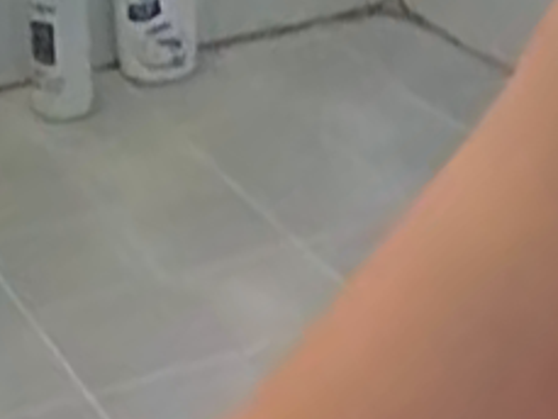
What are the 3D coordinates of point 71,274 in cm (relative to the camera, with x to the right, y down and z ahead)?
(-21.9, 6.8, 155.8)

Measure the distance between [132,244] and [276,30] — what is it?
531 mm

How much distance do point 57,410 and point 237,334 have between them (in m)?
0.220

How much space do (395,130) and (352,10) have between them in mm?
279

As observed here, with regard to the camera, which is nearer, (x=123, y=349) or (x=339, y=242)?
(x=123, y=349)

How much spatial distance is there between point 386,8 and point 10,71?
0.578m

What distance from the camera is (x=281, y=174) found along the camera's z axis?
5.948 ft

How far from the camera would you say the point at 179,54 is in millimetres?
1981

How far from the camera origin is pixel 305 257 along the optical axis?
173.9 cm

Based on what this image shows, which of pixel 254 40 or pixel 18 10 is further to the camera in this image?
pixel 254 40

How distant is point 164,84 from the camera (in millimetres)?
1960

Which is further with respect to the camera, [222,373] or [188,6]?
[188,6]

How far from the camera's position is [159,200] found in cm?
173.7

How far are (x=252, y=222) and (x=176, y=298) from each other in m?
0.188

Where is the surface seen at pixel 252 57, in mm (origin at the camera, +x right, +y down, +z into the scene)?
(-37, -210, 2042)

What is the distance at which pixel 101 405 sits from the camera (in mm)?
1399

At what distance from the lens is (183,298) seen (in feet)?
5.253

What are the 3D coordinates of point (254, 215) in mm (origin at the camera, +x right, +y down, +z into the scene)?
(-29, 7, 1758)

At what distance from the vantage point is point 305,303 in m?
1.659

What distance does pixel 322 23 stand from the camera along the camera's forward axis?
210.0cm

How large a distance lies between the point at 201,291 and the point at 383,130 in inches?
15.80

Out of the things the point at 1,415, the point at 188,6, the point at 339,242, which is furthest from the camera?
the point at 188,6

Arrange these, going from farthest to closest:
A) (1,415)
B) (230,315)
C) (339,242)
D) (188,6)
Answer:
(188,6) > (339,242) > (230,315) > (1,415)
